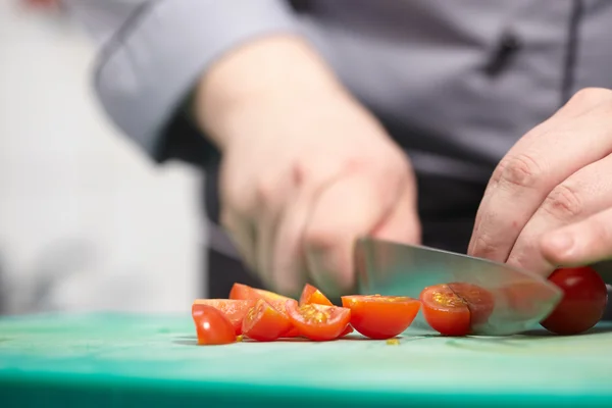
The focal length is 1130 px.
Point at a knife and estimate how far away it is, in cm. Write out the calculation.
Location: (456, 267)
Endpoints: (354, 255), (554, 306)
Size in the image = √((554 - 354)² + (306 - 255)²) = 206 px
Real size ≈ 9.4 cm
Depth = focal length · real size / size in the image = 1130 · 9.4 / 206 = 51.6 cm
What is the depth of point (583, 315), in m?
0.503
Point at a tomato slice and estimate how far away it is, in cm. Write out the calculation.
Location: (380, 314)
Endpoints: (342, 304), (415, 315)
Size in the image = √((415 - 342)² + (315 - 304)²) = 74 px
Real size ≈ 3.2 cm
Depth = focal length · real size / size in the image = 1130 · 3.2 / 74 = 48.9 cm
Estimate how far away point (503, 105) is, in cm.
76.5
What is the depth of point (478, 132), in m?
0.774
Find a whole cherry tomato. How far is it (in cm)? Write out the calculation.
Location: (577, 301)
Endpoints: (564, 334), (590, 267)
Size in the image = √((590 - 564)² + (334 - 267)²) = 72 px
Real size ≈ 3.2 cm
Depth = focal length · real size / size in the image = 1130 · 3.2 / 72 = 50.2 cm
